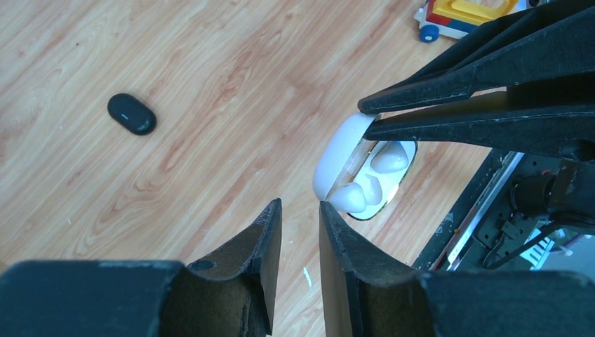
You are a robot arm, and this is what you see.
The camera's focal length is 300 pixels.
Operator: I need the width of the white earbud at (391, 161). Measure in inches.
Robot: The span of the white earbud at (391, 161) from edge to edge is 0.6 in.
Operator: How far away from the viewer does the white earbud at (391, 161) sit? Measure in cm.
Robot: The white earbud at (391, 161) is at a depth of 15.0 cm.
